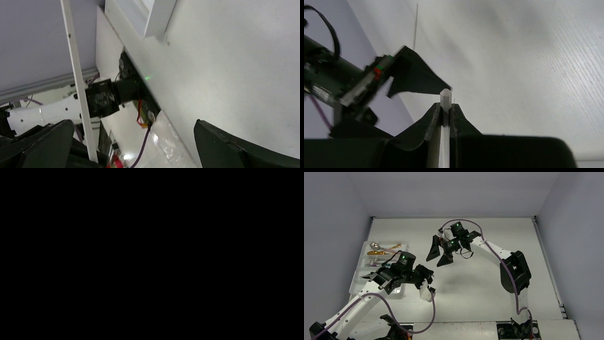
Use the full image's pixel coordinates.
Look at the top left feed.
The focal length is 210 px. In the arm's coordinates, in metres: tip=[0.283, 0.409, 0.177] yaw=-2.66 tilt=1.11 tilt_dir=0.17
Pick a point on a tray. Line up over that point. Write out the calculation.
Tray: pixel (163, 2)
Where the gripper would land: (275, 72)
Error right in the picture ≈ -0.170 m
Error up in the picture ≈ 0.049 m
Picture right, in the arm's axes = (cos(yaw), sin(yaw)) = (cos(-2.66), sin(-2.66)) = (-0.886, -0.463)
Picture up, in the arm's axes = (-sin(yaw), cos(yaw)) = (0.463, -0.886)
Move = error right · picture right + error up · picture up = -0.170 · (-0.886, -0.463) + 0.049 · (0.463, -0.886) = (0.173, 0.035) m
Goal = tip + move = (0.283, 0.409) + (0.173, 0.035) = (0.456, 0.444) m
Distance to move = √(0.173² + 0.035²) = 0.177 m
Lined up before the move (within 0.02 m)? 0.177 ≥ 0.02, so no
